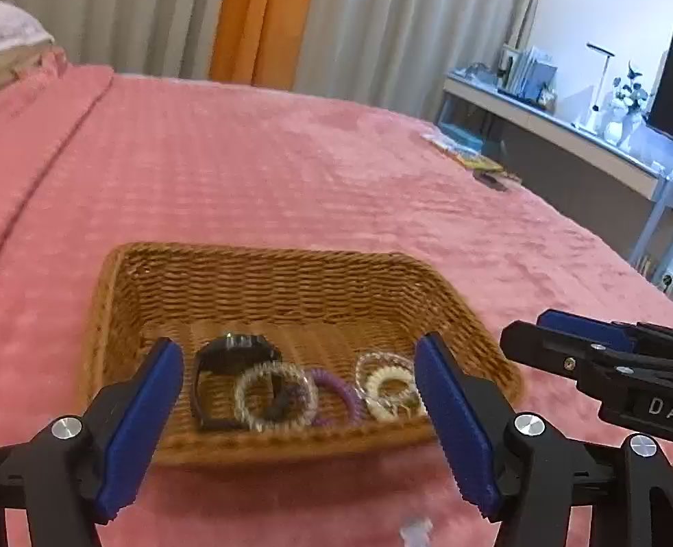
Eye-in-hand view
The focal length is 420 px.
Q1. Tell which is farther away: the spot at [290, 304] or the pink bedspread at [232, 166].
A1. The pink bedspread at [232, 166]

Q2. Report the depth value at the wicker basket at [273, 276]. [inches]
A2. 14 in

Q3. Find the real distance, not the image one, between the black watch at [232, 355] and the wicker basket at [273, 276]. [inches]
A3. 4 in

